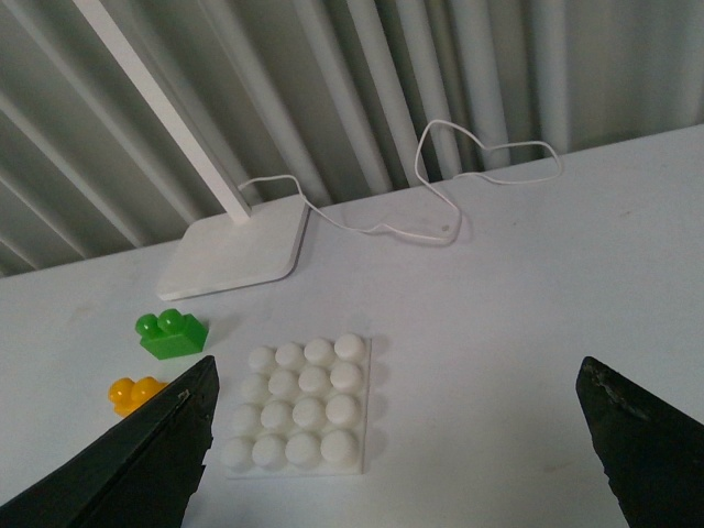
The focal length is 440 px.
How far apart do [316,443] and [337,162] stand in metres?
0.403

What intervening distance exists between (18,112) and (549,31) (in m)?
0.696

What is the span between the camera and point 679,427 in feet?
0.244

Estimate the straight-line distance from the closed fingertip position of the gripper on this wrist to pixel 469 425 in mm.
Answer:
271

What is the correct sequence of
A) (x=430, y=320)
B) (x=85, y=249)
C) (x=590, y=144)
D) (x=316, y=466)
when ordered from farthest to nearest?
(x=85, y=249), (x=590, y=144), (x=430, y=320), (x=316, y=466)

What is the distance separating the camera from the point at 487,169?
0.556 m

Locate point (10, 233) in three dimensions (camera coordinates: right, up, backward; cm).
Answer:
(-64.4, 6.7, -81.6)

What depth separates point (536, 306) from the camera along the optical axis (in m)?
0.389

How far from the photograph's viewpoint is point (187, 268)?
60.2cm

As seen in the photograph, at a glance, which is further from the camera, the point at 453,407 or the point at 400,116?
the point at 400,116

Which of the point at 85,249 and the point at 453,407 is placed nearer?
the point at 453,407

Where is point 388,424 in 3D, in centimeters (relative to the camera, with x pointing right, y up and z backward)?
(3.0, -12.8, -36.2)

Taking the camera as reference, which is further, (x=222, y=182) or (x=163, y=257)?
(x=163, y=257)

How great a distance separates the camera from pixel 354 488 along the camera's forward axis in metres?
0.336

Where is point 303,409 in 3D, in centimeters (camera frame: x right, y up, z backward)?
(-4.2, -12.0, -37.2)

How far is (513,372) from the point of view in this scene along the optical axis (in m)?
0.355

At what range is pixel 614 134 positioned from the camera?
1.777ft

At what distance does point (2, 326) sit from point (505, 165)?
2.678ft

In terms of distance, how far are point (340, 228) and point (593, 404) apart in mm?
489

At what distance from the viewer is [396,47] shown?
49.3cm

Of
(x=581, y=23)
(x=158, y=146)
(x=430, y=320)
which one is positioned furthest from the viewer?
(x=158, y=146)

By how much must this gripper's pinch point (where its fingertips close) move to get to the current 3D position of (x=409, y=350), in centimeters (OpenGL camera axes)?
(4.5, -5.2, -30.4)

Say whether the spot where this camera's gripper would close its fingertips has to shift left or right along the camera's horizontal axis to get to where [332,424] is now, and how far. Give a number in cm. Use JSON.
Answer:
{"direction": "left", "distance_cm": 2.4}

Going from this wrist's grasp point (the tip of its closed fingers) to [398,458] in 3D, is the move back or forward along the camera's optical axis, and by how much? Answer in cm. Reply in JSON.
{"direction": "forward", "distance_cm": 24.0}

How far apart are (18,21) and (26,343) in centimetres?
43.9

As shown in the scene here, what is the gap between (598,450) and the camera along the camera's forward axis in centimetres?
9.1

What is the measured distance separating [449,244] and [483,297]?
3.38 inches
